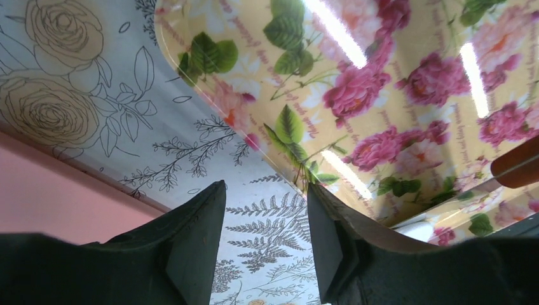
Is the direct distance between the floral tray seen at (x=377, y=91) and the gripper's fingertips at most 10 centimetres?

yep

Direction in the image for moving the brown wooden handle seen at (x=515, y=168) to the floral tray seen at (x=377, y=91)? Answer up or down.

up

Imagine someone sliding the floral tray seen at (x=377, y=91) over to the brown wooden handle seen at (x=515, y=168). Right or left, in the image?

right

